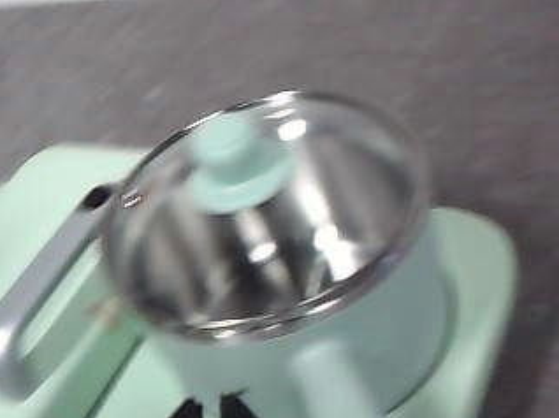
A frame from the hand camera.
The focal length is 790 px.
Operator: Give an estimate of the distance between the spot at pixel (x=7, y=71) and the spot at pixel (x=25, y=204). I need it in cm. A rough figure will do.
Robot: About 44 centimeters apart.
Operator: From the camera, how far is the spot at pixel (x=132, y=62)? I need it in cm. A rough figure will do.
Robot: It's roughly 83 centimeters from the lens.
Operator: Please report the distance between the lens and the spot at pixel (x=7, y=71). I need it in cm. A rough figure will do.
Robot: That's 90 centimeters.
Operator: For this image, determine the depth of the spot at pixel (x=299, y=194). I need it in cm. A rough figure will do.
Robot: About 39 centimeters.
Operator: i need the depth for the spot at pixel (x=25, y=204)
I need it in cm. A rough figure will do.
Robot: Close to 52 centimeters.
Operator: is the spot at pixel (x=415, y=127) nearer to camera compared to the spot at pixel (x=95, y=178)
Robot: Nope
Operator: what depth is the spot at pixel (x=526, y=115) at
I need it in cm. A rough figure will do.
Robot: Looks like 58 centimeters.
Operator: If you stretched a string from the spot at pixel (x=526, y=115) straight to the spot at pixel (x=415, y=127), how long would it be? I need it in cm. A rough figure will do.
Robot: 8 centimeters or so.
